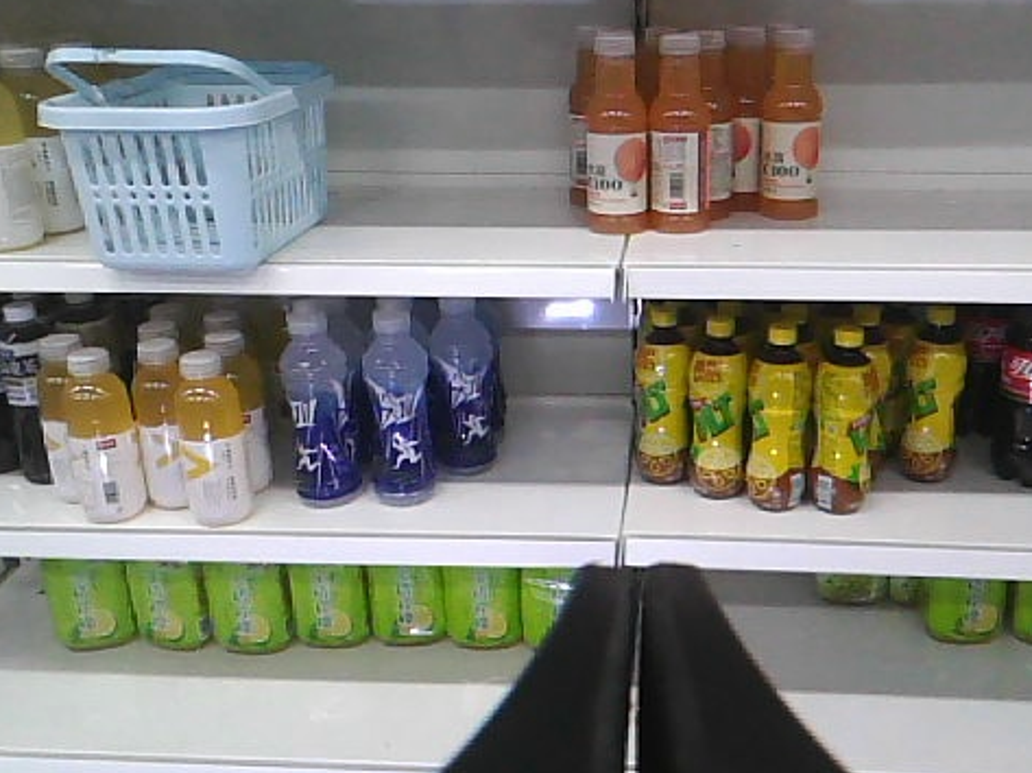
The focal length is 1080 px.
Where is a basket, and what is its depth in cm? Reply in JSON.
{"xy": [197, 156], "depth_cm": 94.8}
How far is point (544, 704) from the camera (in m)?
0.09
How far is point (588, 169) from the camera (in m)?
1.12
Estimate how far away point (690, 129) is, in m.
1.09
